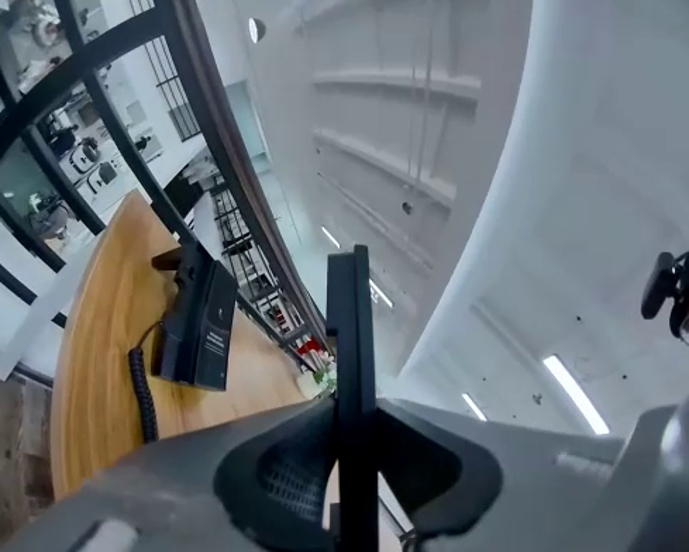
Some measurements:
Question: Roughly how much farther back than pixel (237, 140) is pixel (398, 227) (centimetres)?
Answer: 325.5 cm

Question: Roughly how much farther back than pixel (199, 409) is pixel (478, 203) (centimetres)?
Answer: 95.5 cm

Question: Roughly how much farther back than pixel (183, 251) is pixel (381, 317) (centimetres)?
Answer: 493.0 cm

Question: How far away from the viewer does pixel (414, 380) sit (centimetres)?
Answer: 465.0 cm

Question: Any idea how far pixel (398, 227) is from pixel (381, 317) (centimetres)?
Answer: 244.0 cm

